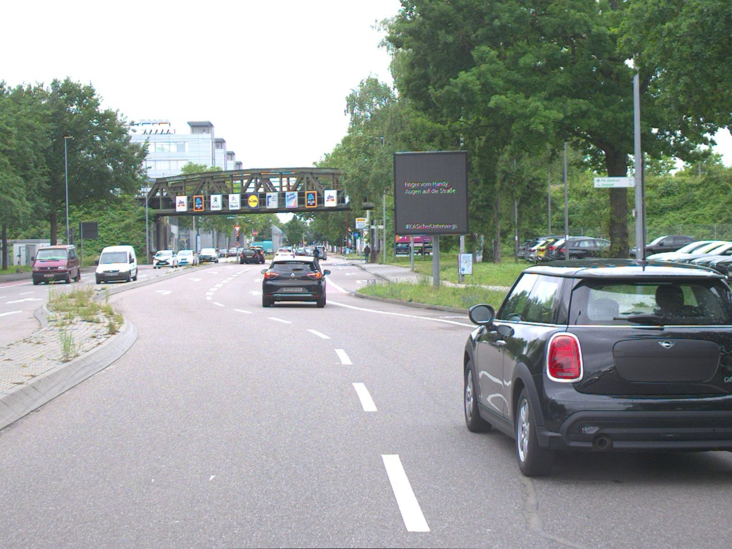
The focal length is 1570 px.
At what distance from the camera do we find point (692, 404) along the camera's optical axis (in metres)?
9.28

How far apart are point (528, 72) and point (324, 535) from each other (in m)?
36.7

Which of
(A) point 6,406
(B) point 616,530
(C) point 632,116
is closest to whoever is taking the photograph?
(B) point 616,530

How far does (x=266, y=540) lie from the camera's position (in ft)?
26.4

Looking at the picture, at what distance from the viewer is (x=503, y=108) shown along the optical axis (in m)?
50.2

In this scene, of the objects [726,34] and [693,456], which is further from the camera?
[726,34]

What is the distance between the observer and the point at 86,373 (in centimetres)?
1722

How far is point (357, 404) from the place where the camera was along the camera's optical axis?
589 inches

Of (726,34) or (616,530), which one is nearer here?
(616,530)

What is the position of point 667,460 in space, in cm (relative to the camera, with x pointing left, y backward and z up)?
(-178, -929, -109)

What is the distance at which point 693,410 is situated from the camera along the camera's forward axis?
9.27 m

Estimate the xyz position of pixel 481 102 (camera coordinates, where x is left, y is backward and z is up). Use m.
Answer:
(-3.26, -44.25, 4.83)

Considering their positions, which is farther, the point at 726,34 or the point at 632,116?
the point at 632,116

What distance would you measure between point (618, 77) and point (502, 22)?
18.5 feet

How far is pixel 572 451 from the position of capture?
30.6ft

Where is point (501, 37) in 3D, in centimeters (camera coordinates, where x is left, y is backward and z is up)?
(-381, -4406, 662)

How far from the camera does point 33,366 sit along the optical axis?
17227 mm

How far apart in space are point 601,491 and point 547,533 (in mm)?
1201

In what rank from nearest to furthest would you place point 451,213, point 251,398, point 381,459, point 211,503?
point 211,503 → point 381,459 → point 251,398 → point 451,213

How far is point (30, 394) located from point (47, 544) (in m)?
6.47

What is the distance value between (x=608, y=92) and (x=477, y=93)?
428 centimetres

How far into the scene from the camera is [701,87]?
2621cm

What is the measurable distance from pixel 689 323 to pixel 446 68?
36.7m
